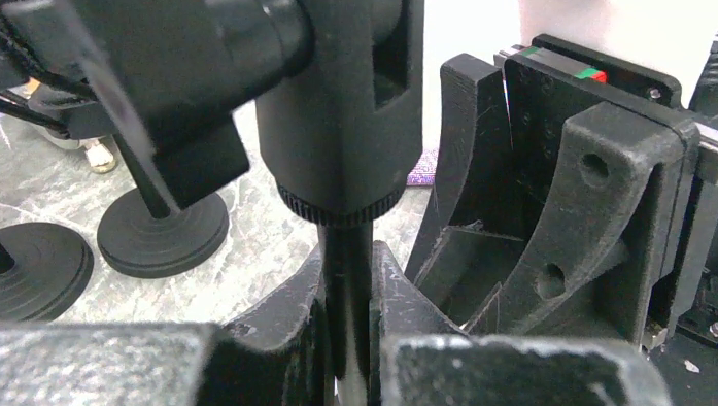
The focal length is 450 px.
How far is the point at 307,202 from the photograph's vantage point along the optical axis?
82 mm

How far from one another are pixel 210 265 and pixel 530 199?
12.45 inches

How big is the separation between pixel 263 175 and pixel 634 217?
41.5 cm

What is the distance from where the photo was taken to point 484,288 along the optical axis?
169mm

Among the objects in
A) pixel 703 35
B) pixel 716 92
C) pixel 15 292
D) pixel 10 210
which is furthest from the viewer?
pixel 10 210

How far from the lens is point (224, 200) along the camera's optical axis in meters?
0.456

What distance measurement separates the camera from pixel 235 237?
1.383 feet

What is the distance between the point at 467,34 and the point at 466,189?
636mm

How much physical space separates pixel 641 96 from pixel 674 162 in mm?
21

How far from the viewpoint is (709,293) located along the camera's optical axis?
1.262 feet

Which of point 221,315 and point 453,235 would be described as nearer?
point 453,235

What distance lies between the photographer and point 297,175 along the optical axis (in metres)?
0.079

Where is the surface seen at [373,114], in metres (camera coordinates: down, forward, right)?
(-0.014, 0.071, 0.002)

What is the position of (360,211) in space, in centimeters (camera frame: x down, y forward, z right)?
(0.2, 8.1, 0.0)

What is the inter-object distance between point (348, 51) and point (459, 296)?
0.404ft

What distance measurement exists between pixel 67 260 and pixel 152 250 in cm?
6.7

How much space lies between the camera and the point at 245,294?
379 millimetres

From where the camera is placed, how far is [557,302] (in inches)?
4.59

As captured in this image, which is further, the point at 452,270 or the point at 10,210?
the point at 10,210

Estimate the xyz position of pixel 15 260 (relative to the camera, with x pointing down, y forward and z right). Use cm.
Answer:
(4.6, 36.7, -27.6)

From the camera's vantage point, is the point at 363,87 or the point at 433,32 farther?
the point at 433,32

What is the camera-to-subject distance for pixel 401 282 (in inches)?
4.05

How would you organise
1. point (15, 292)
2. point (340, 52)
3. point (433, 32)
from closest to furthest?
1. point (340, 52)
2. point (15, 292)
3. point (433, 32)
